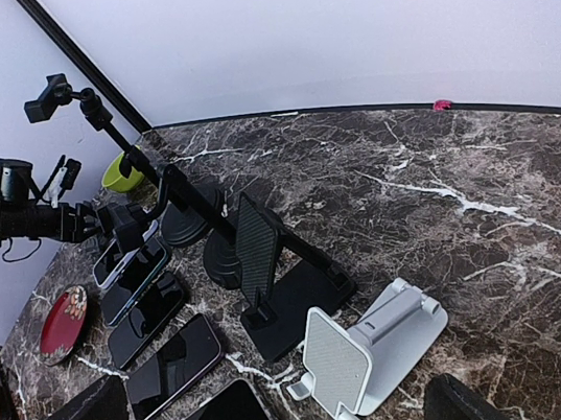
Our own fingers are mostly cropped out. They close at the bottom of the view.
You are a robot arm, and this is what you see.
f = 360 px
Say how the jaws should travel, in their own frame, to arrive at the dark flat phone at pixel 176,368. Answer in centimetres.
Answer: 11.3 centimetres to the left, then 22.5 centimetres down, then 19.9 centimetres forward
